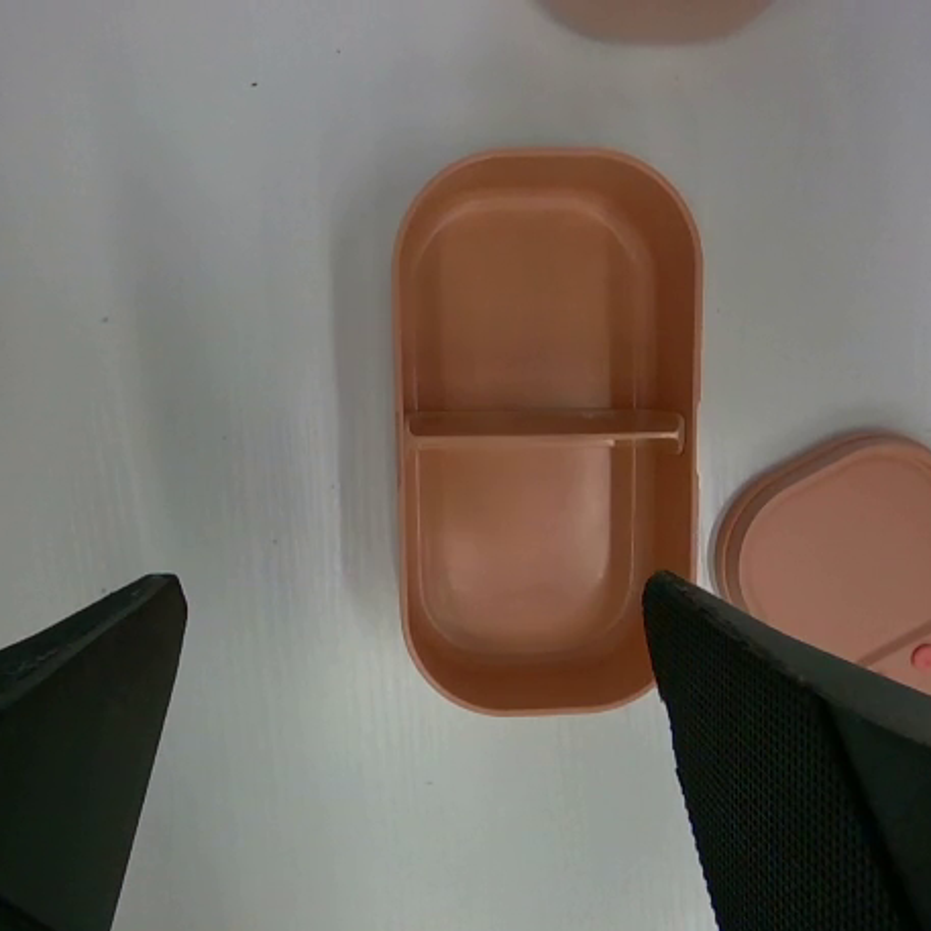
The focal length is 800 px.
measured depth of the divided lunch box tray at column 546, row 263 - 29.4 centimetres.
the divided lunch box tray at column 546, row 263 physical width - 10.2 centimetres.
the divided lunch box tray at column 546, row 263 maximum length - 19.2 centimetres.
